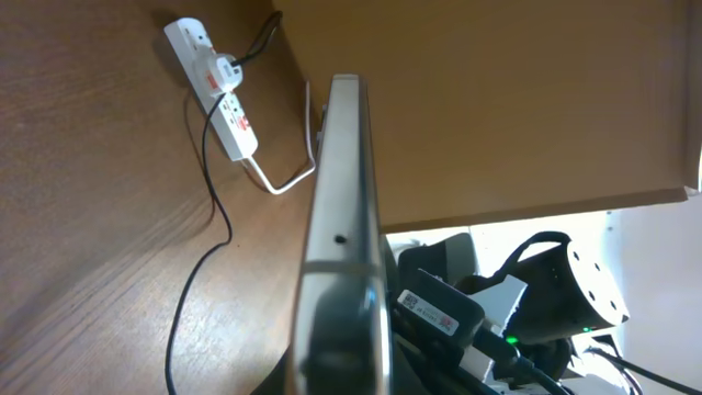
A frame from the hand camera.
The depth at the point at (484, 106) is 80.2 centimetres.
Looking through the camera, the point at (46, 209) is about 30.4 centimetres away.
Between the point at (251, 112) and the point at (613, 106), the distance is 73.3 centimetres.
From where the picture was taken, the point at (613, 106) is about 73.4 centimetres away.
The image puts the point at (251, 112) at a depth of 64.0 centimetres.
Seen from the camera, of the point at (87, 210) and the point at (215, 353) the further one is the point at (215, 353).
